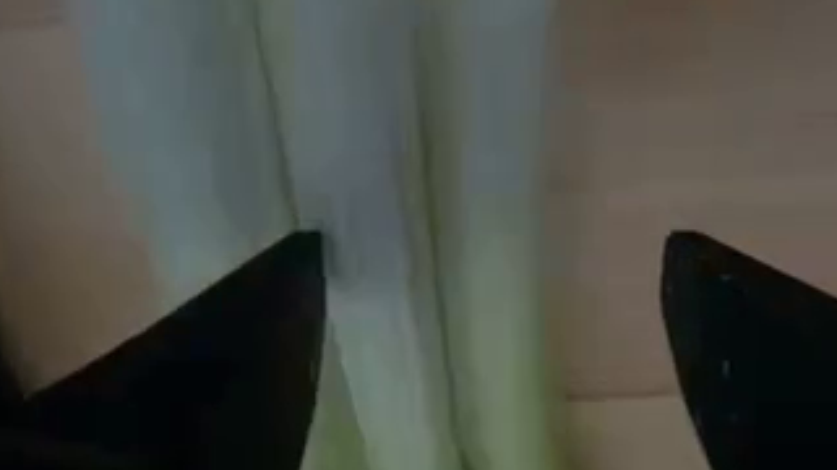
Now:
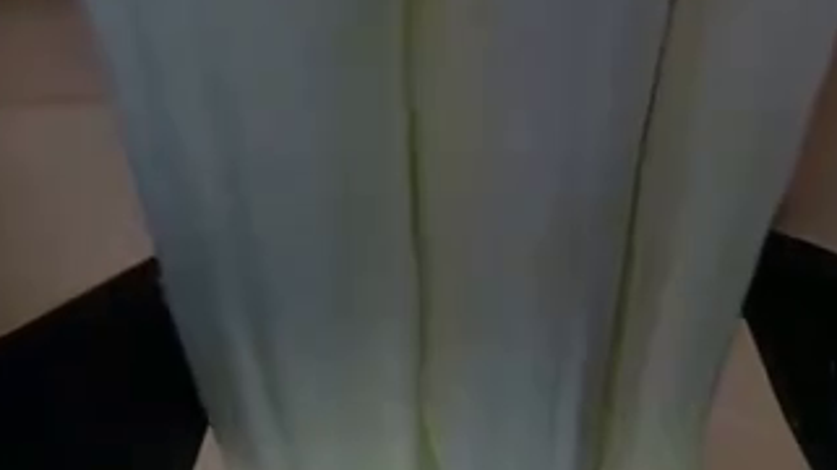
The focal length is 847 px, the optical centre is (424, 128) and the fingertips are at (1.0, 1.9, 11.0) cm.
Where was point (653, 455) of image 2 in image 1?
[485, 258]
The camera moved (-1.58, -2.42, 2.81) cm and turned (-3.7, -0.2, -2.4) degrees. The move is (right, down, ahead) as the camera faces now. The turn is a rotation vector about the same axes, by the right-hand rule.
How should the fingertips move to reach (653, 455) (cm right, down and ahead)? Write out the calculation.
Same point in image 1: (485, 258)
Lens distortion: small
Corrected for the turn = (485, 258) rotated by (3.7, 0.2, 2.4) degrees = (483, 205)
Shift in y = 205 - 455 = -250 px
Pixels from centre = 205 - 128 = 77 px
Depth = (focal length · move down - pixels from centre · move ahead) / shift = (847 · (-2.42) - 77 · 2.81) / (-250) = (-2049.74 - 216.37) / (-250) = -2266.11 / (-250) = 9.1 cm
Right of the camera = (x - centre x) · depth / focal length = (653 - 424) · 9.1 / 847 = 2.5 cm
Down from the camera = (y - centre y) · depth / focal length = (455 - 128) · 9.1 / 847 = 3.5 cm
Offset = (right, down, depth) - fingertips = (2.5, 3.5, 9.1) - (1.0, 1.9, 11.0) = (1.5, 1.6, -1.9) cm
Between the fingers? yes
